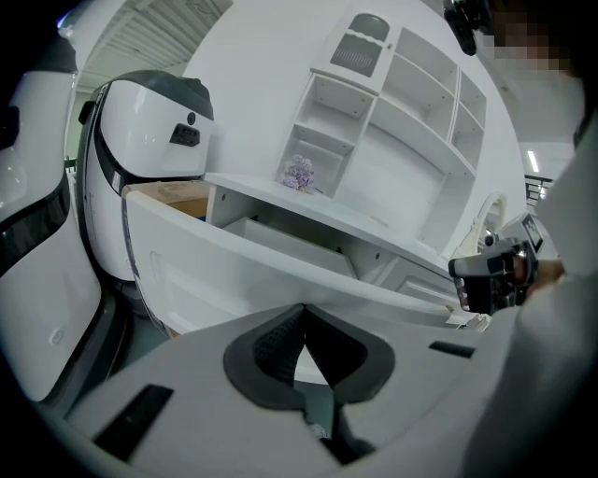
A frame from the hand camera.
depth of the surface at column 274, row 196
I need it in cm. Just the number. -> 22.4
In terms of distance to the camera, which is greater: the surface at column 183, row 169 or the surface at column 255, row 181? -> surface at column 183, row 169
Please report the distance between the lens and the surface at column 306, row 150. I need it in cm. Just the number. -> 70.4
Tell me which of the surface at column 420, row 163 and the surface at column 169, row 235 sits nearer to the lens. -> surface at column 169, row 235
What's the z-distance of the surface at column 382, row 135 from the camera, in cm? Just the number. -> 63.9
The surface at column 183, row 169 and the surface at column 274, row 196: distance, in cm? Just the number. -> 57.2
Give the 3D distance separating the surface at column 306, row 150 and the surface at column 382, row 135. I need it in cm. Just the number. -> 45.1
